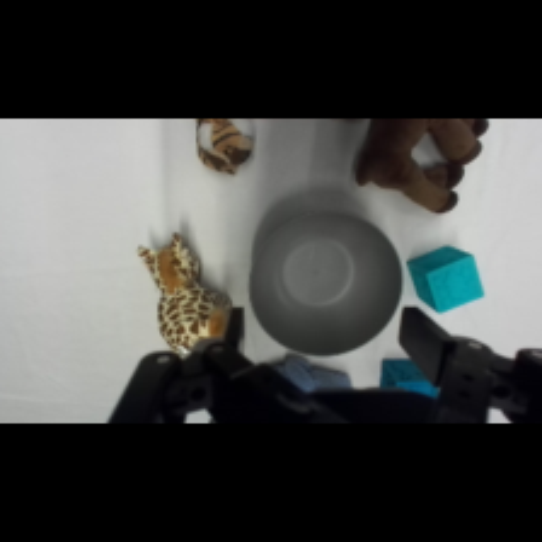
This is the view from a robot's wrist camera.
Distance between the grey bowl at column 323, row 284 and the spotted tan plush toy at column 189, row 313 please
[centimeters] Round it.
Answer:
About 18 cm apart.
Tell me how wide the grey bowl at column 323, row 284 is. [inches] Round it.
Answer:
Around 7 in across.
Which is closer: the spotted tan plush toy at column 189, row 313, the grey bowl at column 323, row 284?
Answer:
The spotted tan plush toy is nearer.
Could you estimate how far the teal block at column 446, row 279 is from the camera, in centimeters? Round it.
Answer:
Around 35 cm.
